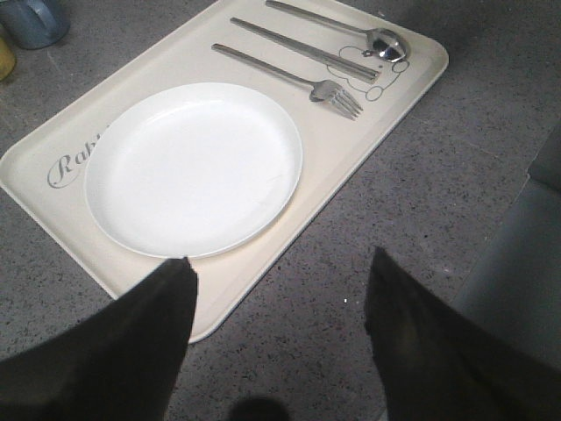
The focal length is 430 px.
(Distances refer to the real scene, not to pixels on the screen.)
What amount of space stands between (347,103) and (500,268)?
19.6 cm

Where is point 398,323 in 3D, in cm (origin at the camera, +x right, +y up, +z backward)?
(2.6, -3.0, -9.7)

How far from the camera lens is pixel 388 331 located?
10.3 centimetres

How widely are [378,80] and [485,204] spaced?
0.530 ft

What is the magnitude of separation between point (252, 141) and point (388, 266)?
296 millimetres

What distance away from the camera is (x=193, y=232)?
0.344 meters

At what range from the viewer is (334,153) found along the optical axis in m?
0.382

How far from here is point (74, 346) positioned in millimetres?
73

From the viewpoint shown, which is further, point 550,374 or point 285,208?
point 285,208

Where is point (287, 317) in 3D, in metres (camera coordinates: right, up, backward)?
(0.005, -0.090, -0.305)

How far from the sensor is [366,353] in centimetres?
28.8

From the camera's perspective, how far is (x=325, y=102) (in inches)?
16.49

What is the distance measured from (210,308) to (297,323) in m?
0.063

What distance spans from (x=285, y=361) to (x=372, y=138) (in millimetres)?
205

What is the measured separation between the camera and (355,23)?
1.567 ft

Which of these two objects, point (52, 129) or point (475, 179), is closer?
point (475, 179)

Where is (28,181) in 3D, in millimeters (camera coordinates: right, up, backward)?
(-226, 9, -388)

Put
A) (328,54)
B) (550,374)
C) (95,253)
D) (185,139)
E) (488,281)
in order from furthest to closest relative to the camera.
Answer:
(328,54) → (185,139) → (95,253) → (488,281) → (550,374)

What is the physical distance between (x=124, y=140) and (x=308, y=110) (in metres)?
0.175

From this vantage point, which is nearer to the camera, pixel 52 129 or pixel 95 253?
pixel 95 253

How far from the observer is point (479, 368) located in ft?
0.228

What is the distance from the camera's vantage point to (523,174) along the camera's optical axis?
35.6 centimetres

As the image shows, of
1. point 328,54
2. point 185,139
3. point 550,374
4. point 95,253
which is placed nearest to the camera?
point 550,374
